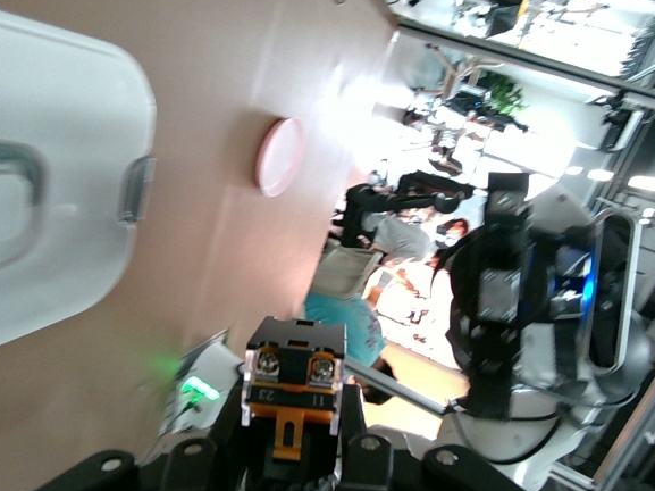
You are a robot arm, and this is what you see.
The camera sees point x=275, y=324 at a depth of 15.3 centimetres.
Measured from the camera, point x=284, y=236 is 122.2 centimetres away.
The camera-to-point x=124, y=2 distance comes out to 47.8 centimetres.
